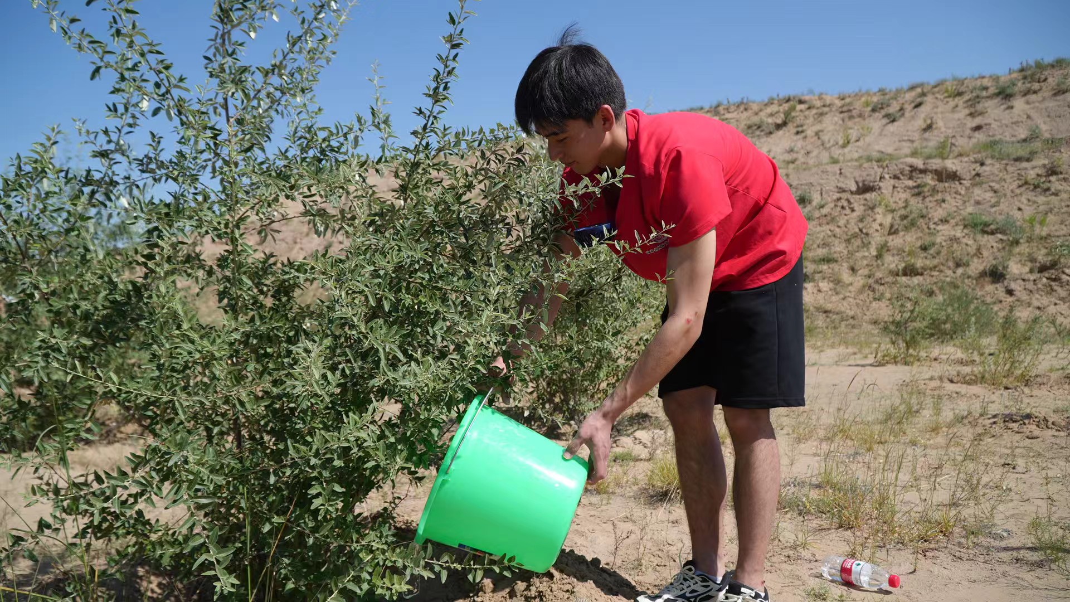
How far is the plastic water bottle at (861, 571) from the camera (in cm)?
245.7
